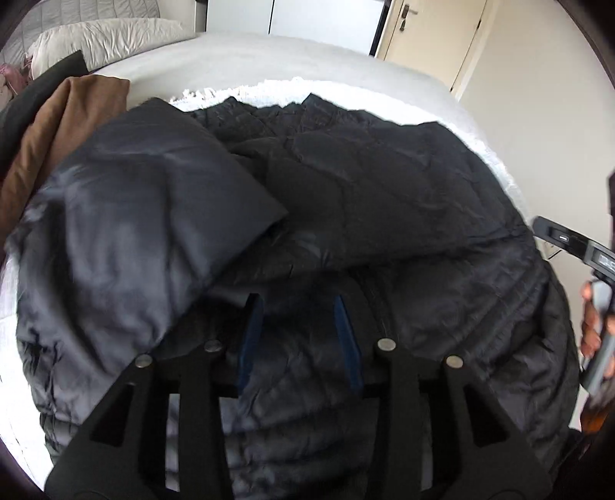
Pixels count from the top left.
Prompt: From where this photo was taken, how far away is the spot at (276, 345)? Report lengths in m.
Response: approx. 0.12 metres

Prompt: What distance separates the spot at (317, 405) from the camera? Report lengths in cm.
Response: approx. 11 centimetres

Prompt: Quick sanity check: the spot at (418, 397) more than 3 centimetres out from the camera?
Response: yes

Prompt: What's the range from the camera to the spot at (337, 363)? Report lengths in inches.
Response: approx. 5 inches

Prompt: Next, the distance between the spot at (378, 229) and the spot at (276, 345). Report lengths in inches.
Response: approx. 4 inches

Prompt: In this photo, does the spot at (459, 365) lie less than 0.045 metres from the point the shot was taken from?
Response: no

